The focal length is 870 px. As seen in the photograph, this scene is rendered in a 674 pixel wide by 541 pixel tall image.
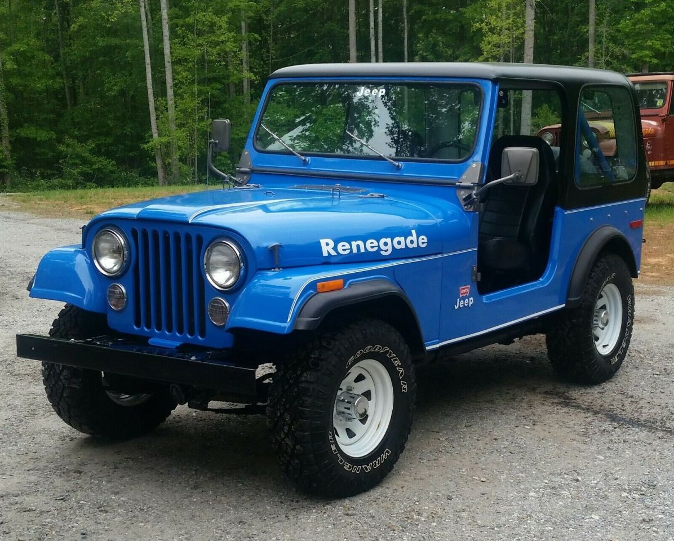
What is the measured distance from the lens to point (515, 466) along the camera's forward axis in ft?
14.7

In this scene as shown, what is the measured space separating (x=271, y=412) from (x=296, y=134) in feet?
7.26

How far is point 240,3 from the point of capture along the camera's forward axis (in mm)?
35816

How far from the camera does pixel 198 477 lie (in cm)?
432

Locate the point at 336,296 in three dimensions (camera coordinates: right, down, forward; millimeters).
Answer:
(-1, 110, 3740)

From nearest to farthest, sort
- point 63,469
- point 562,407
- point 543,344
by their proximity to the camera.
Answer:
point 63,469 < point 562,407 < point 543,344

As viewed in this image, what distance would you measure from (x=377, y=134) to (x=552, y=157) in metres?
1.33

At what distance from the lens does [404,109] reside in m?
5.10

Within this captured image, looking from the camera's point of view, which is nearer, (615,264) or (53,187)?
(615,264)

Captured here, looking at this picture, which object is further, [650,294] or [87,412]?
[650,294]

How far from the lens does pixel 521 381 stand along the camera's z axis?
616 cm

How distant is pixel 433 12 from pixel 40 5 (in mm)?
21313

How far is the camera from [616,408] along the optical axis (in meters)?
5.47

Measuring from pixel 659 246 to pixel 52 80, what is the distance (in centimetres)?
3406

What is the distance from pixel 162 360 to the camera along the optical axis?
380 cm

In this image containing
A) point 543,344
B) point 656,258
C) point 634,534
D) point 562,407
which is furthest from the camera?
point 656,258

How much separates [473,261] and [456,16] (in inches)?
1792

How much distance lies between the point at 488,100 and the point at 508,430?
190 centimetres

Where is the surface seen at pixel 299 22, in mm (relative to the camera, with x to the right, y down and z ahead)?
(-2134, -14135, 49473)

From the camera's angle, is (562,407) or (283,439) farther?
(562,407)

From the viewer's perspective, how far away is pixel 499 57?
37691 millimetres

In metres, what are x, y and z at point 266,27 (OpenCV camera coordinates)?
(-4.03, -13.97, 49.91)

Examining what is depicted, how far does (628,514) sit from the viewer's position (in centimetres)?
389
